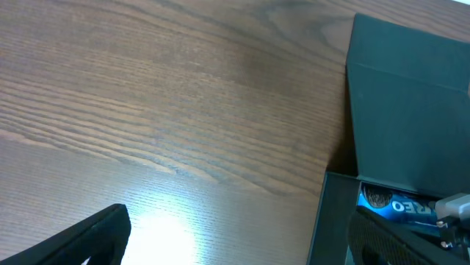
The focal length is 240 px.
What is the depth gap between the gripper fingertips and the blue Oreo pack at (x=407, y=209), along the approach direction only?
about 6.3 inches

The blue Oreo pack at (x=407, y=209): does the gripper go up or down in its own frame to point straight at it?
down

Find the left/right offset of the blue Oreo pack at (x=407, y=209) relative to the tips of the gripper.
8.7 inches right

